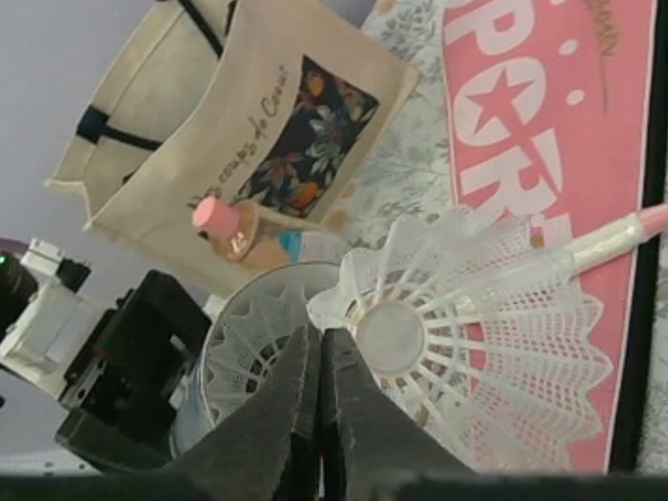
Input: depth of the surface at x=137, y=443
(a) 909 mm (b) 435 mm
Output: (b)
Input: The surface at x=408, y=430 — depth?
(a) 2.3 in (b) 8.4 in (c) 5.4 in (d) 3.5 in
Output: (d)
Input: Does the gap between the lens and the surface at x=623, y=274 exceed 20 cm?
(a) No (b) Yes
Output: (b)
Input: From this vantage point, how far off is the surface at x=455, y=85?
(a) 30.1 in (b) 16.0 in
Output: (a)
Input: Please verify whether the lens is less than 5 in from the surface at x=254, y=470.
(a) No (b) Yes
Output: (b)
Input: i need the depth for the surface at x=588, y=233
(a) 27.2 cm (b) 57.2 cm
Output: (b)
